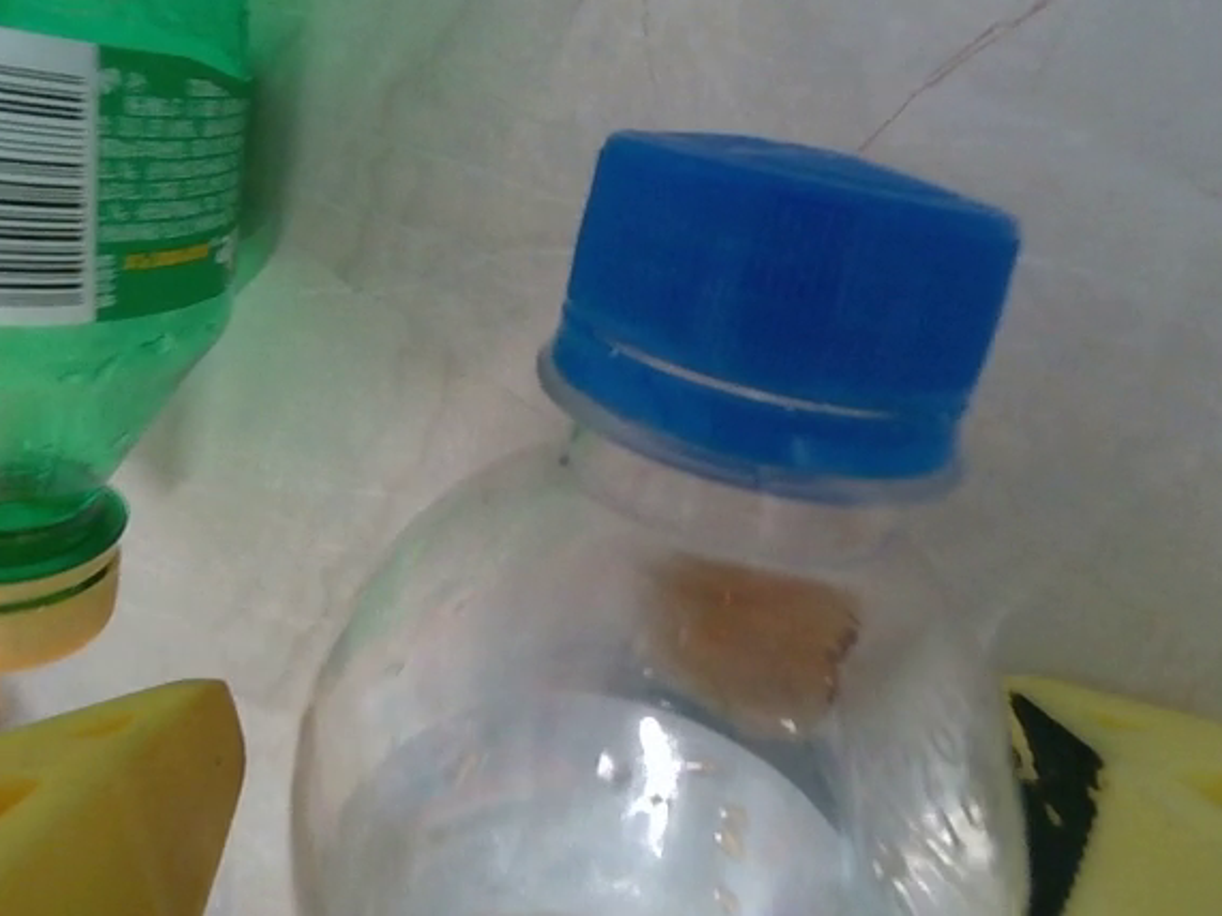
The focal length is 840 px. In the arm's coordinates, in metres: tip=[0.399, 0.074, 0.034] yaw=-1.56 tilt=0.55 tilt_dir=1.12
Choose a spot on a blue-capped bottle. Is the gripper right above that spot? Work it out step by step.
Blue-capped bottle: at (655, 675)
Where the gripper would land: (620, 705)
Offset right in the picture ≈ 0.004 m
Offset up in the picture ≈ 0.005 m
Picture right, in the arm's axes = (cos(yaw), sin(yaw)) = (cos(-1.56), sin(-1.56)) = (0.011, -1.000)
Picture up, in the arm's axes = (-sin(yaw), cos(yaw)) = (1.000, 0.011)
Move = offset right × picture right + offset up × picture up = 0.004 × (0.011, -1.000) + 0.005 × (1.000, 0.011) = (0.005, -0.004) m
Goal = tip + move = (0.399, 0.074) + (0.005, -0.004) = (0.404, 0.070) m
Length of the move = √(0.005² + (-0.004)²) = 0.006 m
Lined up (within 0.02 m)? 0.006 < 0.02, so yes
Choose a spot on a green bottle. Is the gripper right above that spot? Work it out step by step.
Green bottle: at (84, 82)
Where the gripper would land: (620, 705)
Offset right in the picture ≈ -0.050 m
Offset up in the picture ≈ 0.069 m
Picture right, in the arm's axes = (cos(yaw), sin(yaw)) = (cos(-1.56), sin(-1.56)) = (0.011, -1.000)
Picture up, in the arm's axes = (-sin(yaw), cos(yaw)) = (1.000, 0.011)
Move = offset right × picture right + offset up × picture up = -0.050 × (0.011, -1.000) + 0.069 × (1.000, 0.011) = (0.068, 0.051) m
Goal = tip + move = (0.399, 0.074) + (0.068, 0.051) = (0.467, 0.125) m
Length of the move = √(0.068² + 0.051²) = 0.085 m
Lined up (within 0.02 m)? 0.085 ≥ 0.02, so no
